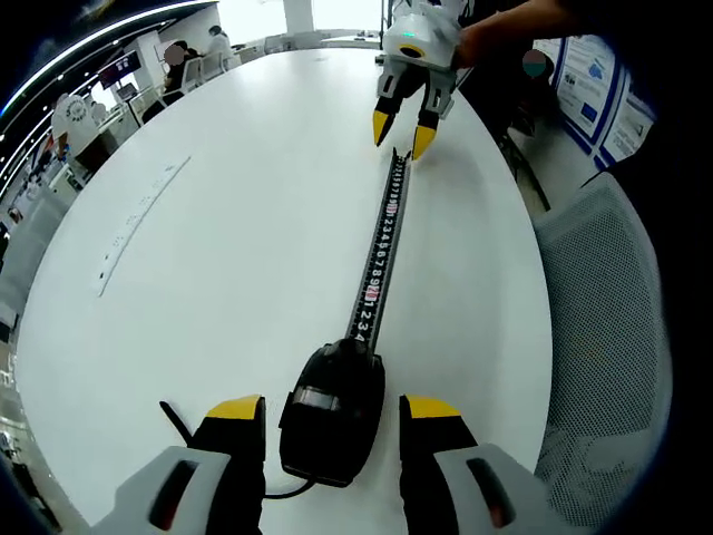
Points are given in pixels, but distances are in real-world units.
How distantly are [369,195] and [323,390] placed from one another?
19.3cm

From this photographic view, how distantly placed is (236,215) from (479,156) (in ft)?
1.047

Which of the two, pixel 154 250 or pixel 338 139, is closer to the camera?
pixel 154 250

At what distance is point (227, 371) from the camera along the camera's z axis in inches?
6.39

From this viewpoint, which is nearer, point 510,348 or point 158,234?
point 510,348

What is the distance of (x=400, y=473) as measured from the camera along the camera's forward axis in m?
0.132

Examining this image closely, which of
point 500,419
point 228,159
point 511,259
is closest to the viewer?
point 500,419

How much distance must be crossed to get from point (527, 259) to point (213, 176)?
38.0cm

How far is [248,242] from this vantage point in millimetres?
204

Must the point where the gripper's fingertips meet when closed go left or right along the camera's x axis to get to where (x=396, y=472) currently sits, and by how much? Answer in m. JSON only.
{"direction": "right", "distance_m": 0.036}

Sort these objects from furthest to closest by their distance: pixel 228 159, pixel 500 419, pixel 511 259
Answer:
pixel 228 159 → pixel 511 259 → pixel 500 419

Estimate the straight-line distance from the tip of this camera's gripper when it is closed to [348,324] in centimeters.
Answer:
6.5

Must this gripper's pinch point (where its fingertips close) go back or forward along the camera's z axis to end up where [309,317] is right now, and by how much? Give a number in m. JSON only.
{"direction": "forward", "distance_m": 0.063}

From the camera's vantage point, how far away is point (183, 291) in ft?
0.616

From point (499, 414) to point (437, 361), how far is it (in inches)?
3.18

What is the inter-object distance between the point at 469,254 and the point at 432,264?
42 millimetres

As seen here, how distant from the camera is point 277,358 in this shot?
16.7 cm

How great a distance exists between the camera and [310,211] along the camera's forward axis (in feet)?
0.708

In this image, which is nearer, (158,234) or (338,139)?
(158,234)

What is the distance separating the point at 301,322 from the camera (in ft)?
0.580

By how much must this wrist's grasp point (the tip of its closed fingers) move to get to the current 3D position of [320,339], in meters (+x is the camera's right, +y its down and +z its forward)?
(-0.021, -0.016, 0.057)

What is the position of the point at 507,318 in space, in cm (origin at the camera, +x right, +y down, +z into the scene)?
(14.8, 3.3, 17.3)

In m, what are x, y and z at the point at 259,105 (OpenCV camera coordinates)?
(-0.152, -0.319, 0.319)

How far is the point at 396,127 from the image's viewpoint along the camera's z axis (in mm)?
272

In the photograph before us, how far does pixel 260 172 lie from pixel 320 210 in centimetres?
9.8

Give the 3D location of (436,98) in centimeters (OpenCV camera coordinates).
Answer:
(11.0, -21.6, 20.0)

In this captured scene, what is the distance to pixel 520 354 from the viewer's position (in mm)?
160
